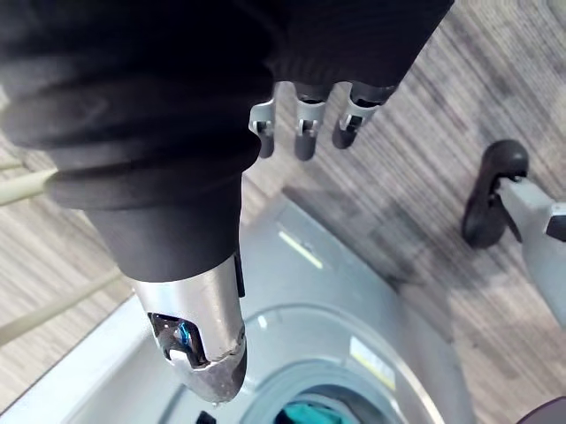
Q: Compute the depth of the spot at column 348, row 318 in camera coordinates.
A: 39.5 cm
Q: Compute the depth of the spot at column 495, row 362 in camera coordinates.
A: 60.9 cm
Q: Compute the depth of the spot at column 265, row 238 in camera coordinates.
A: 39.7 cm
